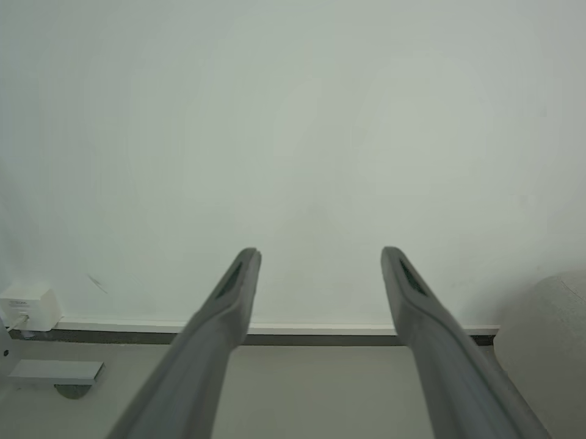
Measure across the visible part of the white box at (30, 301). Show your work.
Physical size ≈ 9.8 cm
Edge pixels: (30, 330), (31, 284)
Apparent size = √((31 - 30)² + (330 - 284)²) = 46 px
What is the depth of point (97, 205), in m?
0.55
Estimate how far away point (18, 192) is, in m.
0.52
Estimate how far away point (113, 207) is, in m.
0.55
